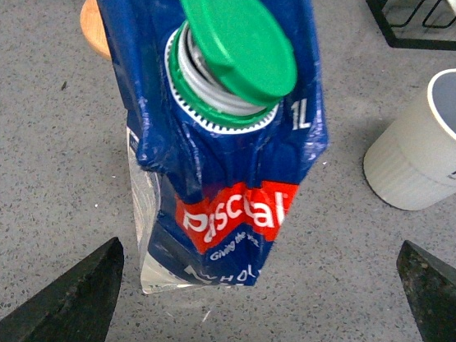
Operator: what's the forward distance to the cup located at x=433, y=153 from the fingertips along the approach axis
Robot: 13.2 cm
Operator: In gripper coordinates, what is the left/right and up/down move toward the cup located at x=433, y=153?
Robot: right 13.4 cm, down 2.4 cm
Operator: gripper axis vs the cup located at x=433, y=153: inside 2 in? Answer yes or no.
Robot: no
